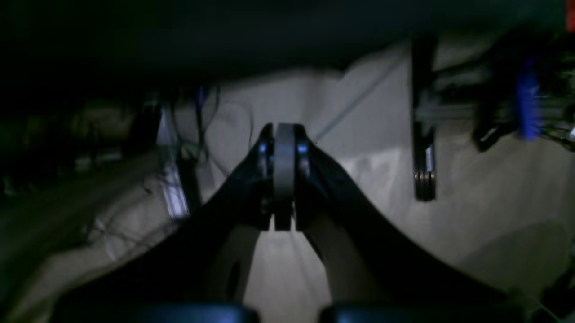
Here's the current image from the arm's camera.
Query: So how far away from us is point (194, 171) in this picture? I need it in cm. Number only.
Result: 84.8
Query: Tell which is farther away: point (302, 310) or point (454, 258).
Result: point (454, 258)
Query: delta depth point (396, 125) vs point (179, 114)? I need it in cm. Number only.
Result: 20.7
Query: Find the depth of point (532, 268). I need it in cm. Number only.
Result: 143.1
